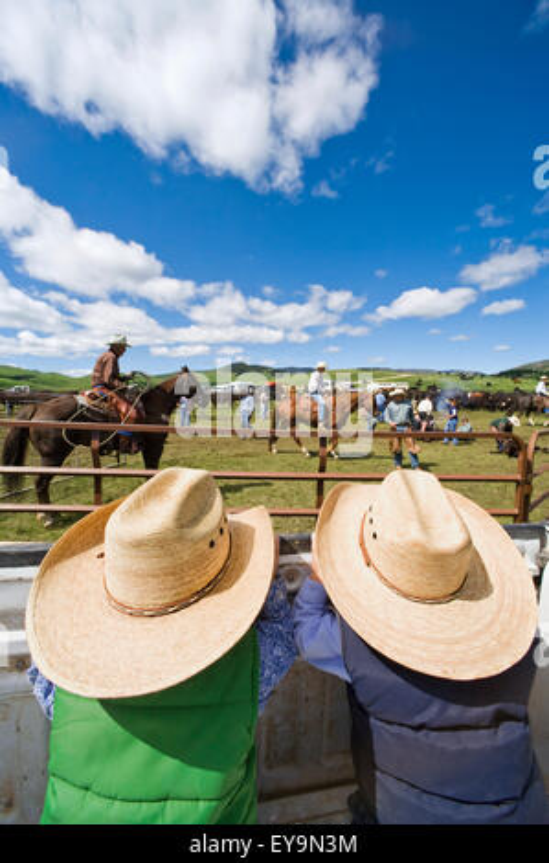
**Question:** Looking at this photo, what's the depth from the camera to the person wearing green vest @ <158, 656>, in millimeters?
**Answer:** 737mm or so.

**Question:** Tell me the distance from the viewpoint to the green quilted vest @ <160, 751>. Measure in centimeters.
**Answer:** Roughly 70.1cm from the viewpoint.

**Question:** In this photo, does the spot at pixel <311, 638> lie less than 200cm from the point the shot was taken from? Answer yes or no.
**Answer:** Yes

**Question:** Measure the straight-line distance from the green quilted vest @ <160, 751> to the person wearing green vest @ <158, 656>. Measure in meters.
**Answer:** Around 0.141m.

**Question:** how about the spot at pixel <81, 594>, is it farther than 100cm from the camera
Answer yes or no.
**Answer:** No

